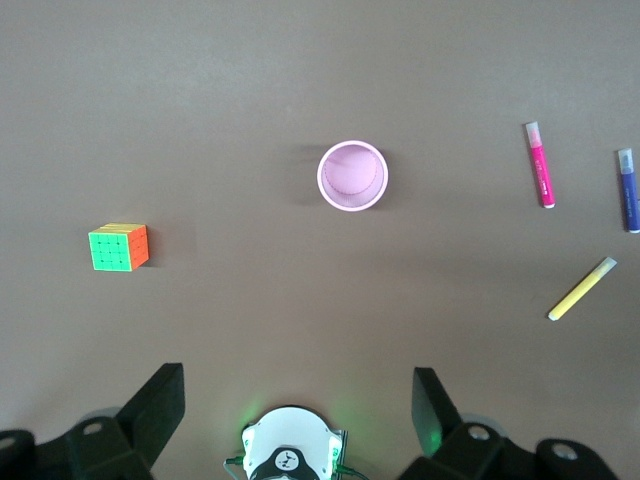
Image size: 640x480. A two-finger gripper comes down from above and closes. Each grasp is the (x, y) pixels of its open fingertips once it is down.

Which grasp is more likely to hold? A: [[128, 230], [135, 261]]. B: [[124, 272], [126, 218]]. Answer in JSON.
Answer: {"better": "B", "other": "too_narrow"}

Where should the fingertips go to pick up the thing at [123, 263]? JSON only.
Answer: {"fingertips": [[118, 218], [120, 272]]}

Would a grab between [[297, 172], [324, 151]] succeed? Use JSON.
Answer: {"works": false, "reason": "finger_hits_object"}

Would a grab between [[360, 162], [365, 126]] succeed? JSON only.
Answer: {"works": true}

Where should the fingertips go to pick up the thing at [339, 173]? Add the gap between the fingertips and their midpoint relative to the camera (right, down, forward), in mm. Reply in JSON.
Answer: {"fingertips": [[373, 137], [377, 204]], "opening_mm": 89, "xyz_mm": [70, -97, 517]}

